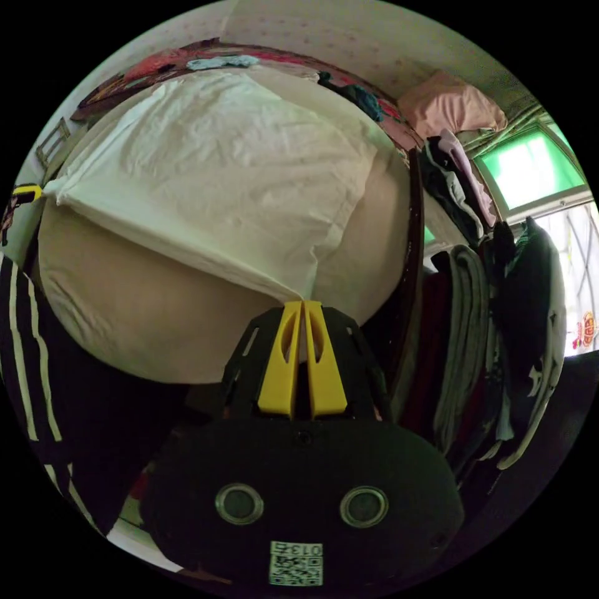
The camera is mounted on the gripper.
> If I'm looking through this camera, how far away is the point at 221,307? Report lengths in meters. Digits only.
0.208
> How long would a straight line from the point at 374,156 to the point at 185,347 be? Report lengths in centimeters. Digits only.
60.0
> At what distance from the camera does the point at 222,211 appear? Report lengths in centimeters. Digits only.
21.7
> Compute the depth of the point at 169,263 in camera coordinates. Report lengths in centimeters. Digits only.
18.9
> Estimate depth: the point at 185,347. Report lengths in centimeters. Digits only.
19.1
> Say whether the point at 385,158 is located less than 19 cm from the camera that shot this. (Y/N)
N
